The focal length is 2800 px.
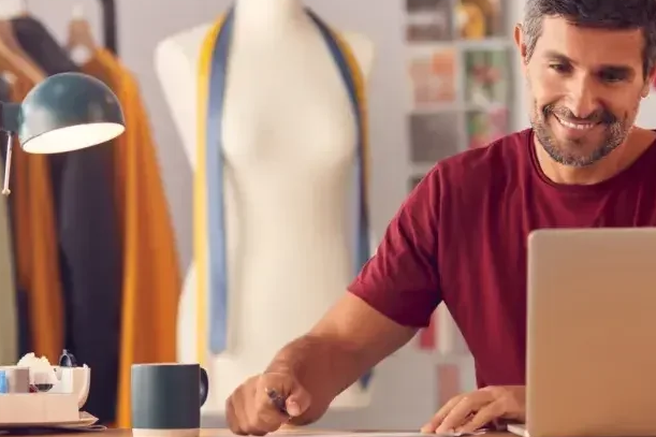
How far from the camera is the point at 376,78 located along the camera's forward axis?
6.81 metres

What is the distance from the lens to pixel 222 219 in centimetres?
600

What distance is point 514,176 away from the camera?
425 cm

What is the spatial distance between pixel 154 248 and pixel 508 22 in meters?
1.14

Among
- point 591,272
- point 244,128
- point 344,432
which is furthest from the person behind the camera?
point 244,128

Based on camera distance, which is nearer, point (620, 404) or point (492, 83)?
point (620, 404)

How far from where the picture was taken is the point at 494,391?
316cm

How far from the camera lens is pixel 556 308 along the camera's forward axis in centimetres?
257

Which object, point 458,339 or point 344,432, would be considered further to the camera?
point 458,339

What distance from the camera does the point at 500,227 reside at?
4.21 meters

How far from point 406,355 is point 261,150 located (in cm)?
98

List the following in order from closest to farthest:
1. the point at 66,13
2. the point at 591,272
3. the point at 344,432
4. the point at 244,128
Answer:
1. the point at 591,272
2. the point at 344,432
3. the point at 244,128
4. the point at 66,13

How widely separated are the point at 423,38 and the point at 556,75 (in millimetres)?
2805

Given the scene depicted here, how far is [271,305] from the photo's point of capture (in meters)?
5.94

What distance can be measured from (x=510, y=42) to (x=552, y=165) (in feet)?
8.26

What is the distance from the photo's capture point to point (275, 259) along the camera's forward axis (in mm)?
5946

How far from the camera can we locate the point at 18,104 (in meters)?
3.61

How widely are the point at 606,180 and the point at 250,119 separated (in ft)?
6.37

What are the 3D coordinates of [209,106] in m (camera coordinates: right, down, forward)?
(-0.26, -0.24, 6.06)

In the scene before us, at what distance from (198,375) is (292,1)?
311 centimetres

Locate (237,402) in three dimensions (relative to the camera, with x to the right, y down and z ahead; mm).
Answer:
(-105, 214, 3275)

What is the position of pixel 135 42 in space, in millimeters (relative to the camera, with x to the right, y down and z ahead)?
(-477, -437, 6953)

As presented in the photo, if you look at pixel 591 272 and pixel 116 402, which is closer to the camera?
pixel 591 272
